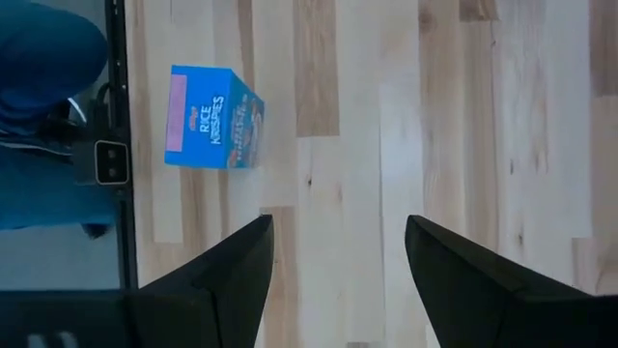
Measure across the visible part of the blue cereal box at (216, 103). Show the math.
Actual size ≈ 7.0 cm
Opposite edges: (211, 167), (219, 67)
Size in pixels = √((219 − 211)² + (167 − 67)²) = 100 px
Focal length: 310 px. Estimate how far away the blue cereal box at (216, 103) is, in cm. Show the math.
Depth = focal length × actual size / size in pixels = 310 × 7.0 / 100 = 21.7 cm
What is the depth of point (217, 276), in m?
0.06
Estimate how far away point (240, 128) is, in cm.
25.6
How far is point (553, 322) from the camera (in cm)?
4.8
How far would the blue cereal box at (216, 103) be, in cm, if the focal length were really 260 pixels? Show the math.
Depth = focal length × actual size / size in pixels = 260 × 7.0 / 100 = 18.2 cm
